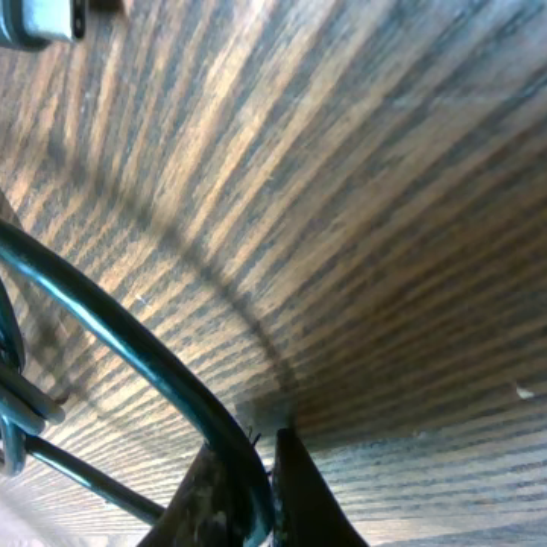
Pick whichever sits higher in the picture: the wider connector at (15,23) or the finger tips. the wider connector at (15,23)
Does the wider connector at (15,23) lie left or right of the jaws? left
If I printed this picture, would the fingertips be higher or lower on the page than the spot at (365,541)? higher
